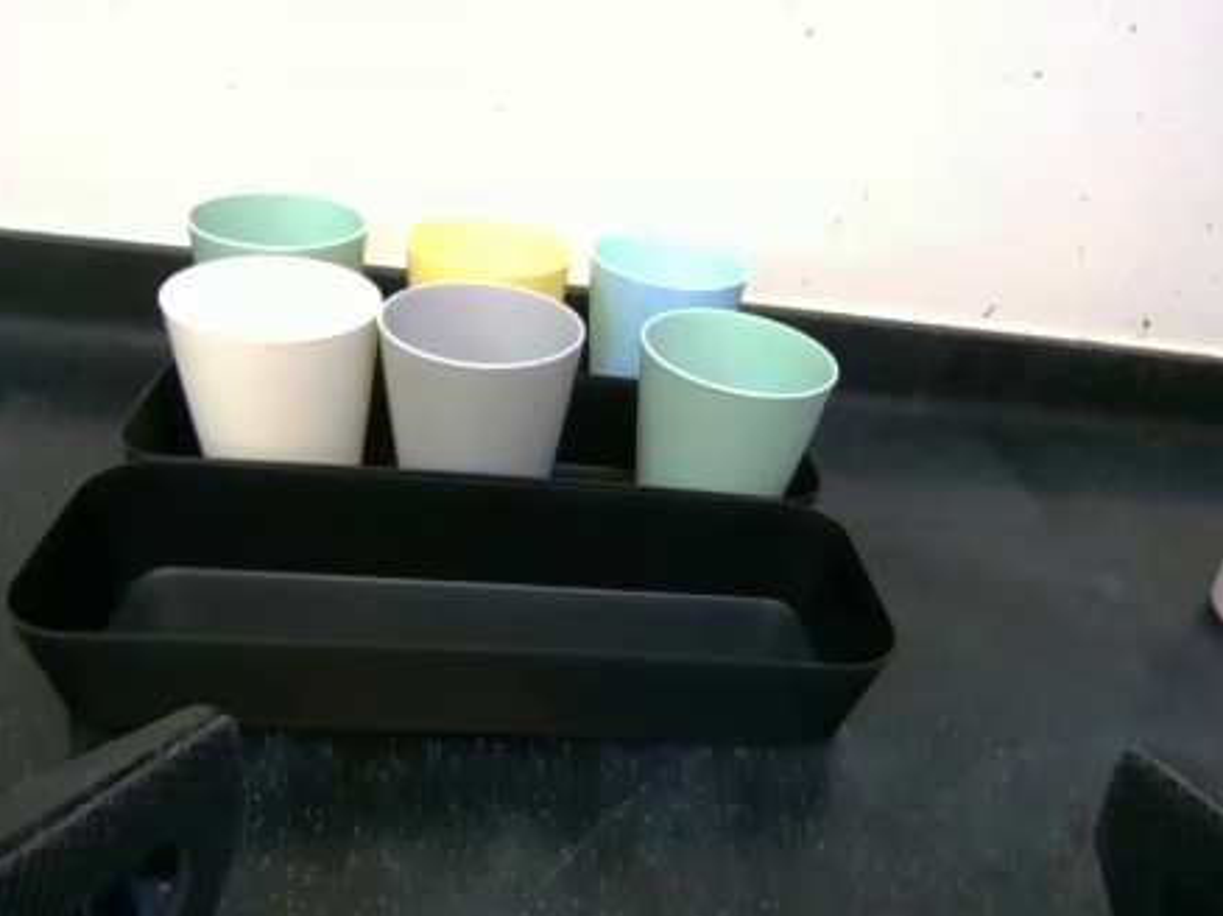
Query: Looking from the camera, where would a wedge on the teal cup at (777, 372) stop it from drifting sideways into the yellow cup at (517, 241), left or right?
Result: Left.
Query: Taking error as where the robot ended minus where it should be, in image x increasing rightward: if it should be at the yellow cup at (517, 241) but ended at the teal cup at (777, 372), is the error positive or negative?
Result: Positive.
